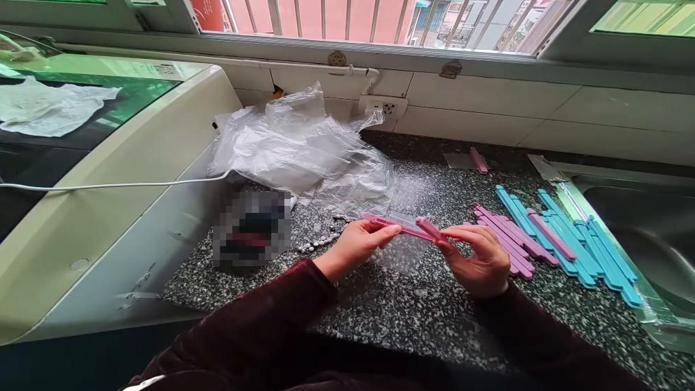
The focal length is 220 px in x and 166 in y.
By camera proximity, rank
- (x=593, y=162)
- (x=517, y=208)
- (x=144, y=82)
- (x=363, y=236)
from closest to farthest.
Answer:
(x=363, y=236)
(x=144, y=82)
(x=517, y=208)
(x=593, y=162)

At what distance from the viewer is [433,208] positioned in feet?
1.45

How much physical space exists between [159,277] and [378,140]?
0.60m

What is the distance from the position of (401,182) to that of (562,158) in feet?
1.51

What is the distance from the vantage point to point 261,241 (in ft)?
1.14

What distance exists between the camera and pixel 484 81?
459 millimetres

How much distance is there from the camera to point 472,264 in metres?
0.27

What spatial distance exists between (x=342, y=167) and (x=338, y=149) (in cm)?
5.1

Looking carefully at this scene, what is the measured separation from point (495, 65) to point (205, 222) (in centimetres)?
70.5

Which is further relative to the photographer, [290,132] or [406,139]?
[406,139]

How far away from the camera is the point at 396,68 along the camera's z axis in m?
0.46

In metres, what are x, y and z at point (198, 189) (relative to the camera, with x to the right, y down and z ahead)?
(-0.280, -0.016, 0.397)

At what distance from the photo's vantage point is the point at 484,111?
1.671 ft

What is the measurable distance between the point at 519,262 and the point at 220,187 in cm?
54.5

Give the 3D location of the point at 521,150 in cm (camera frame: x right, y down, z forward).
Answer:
(47.7, -16.7, 61.2)

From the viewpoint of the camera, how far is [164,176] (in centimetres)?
33.0

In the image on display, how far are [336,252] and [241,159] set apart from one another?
0.26m

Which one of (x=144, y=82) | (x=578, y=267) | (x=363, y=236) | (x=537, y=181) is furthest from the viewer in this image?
(x=537, y=181)

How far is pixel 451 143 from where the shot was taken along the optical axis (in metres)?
0.60

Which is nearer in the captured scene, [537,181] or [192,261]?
[192,261]

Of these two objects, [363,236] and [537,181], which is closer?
[363,236]

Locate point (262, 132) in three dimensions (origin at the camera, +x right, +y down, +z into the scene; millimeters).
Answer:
(-167, -164, 412)

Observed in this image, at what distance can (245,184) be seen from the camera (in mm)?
455
